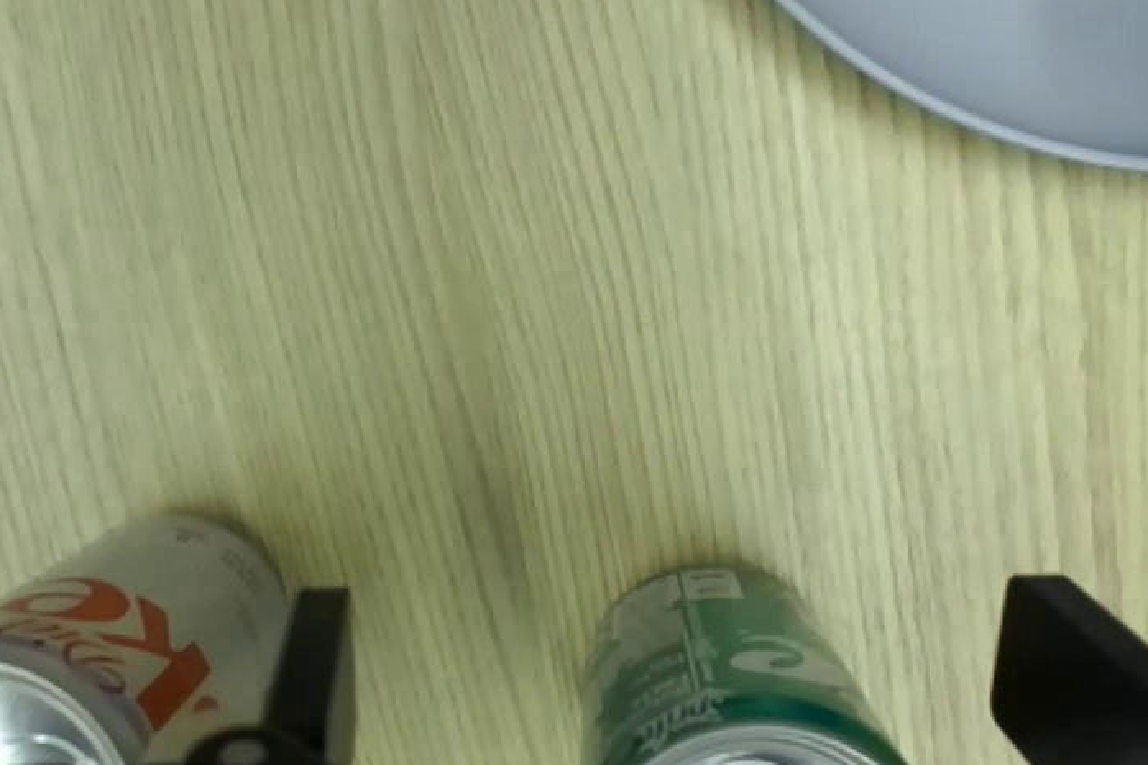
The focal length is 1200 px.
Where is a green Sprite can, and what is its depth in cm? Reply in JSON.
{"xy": [753, 737], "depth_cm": 18.0}
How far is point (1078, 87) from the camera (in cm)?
24.8
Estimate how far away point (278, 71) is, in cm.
27.2
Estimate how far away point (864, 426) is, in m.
0.271
